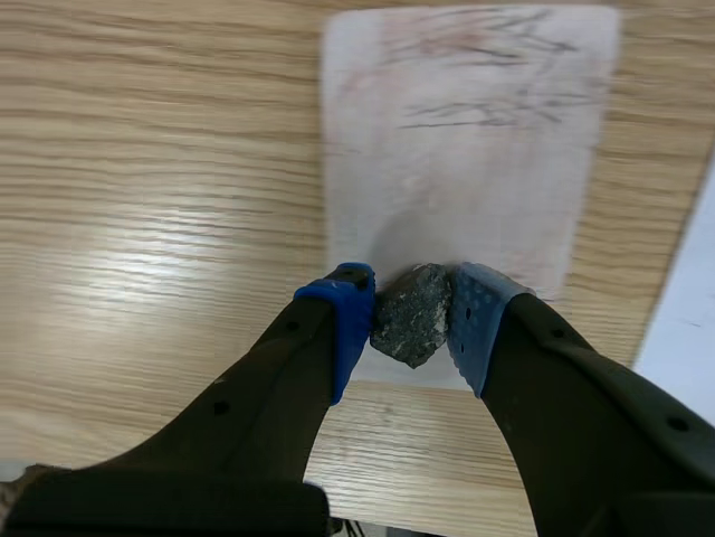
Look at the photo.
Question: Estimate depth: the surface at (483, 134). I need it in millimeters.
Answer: 97 mm.

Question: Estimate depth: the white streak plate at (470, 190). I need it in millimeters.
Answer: 103 mm.

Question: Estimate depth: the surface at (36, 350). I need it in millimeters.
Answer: 168 mm.

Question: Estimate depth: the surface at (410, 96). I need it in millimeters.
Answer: 96 mm.

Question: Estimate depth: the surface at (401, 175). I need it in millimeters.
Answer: 104 mm.

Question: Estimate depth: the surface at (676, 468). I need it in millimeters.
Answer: 61 mm.

